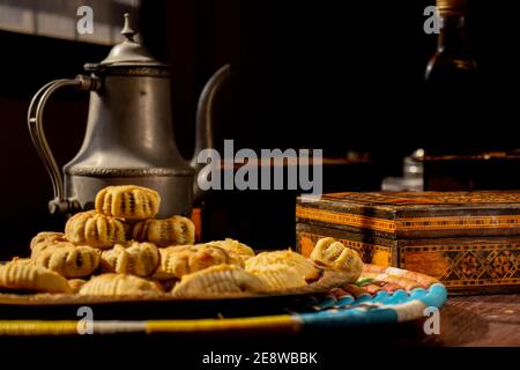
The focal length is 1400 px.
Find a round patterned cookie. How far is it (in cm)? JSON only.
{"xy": [218, 282], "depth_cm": 110.1}
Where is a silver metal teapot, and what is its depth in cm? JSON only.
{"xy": [125, 132], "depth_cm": 147.4}
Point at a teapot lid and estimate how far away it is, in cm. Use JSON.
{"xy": [128, 52], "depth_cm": 150.9}
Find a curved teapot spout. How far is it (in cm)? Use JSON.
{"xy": [206, 121], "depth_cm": 163.1}
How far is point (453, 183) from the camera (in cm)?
163.5
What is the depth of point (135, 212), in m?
1.243
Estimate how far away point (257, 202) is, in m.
1.897
